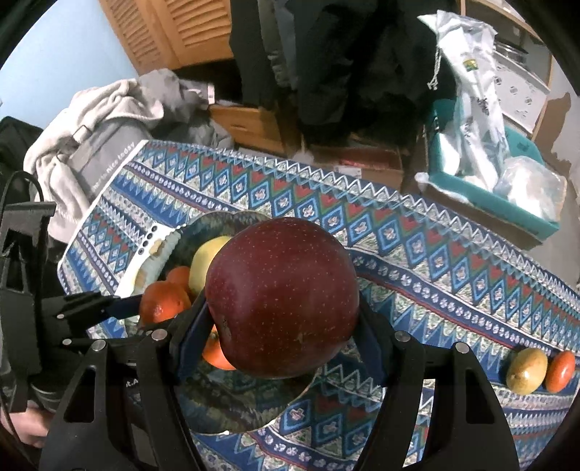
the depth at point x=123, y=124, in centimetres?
39.7 cm or so.
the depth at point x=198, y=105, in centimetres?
70.1 cm or so.
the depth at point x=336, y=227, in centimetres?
25.9 cm or so.
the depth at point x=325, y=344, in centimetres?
8.2 cm or so.
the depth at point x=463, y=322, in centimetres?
17.4 cm or so.
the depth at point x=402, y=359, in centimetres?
6.2 cm or so.
